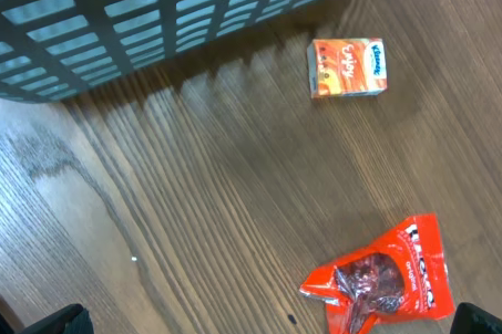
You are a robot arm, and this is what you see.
- the small orange carton at pixel (346,61) end-to-end length: 76mm
- required jaw opening for the small orange carton at pixel (346,61): 54mm
- the small orange carton at pixel (346,61) range from camera: 347mm
